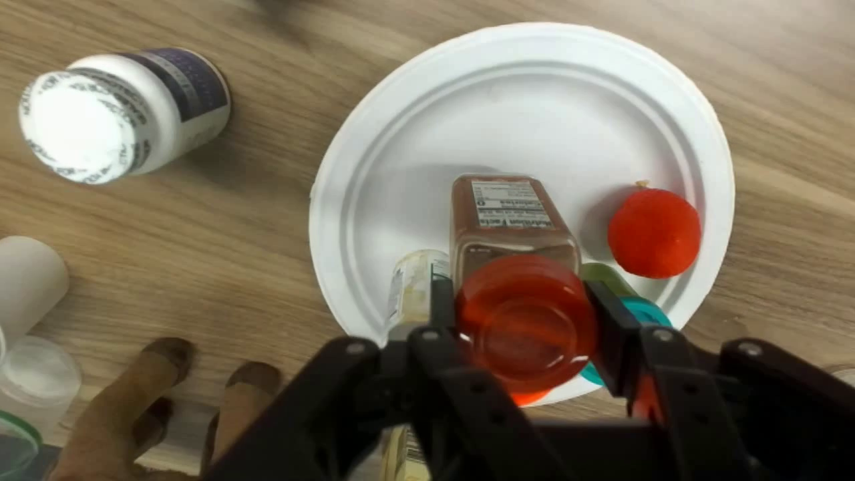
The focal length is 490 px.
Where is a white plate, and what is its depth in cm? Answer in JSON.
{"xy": [548, 101], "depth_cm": 24.2}
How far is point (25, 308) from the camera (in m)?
0.26
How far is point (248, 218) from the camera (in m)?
0.28
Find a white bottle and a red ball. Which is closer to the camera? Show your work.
White bottle: at (117, 114), depth ≈ 16.9 cm
Red ball: at (654, 226), depth ≈ 23.2 cm
Compare the depths: 16.9 < 23.2
Closer to the camera: white bottle
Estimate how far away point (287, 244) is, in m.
0.28
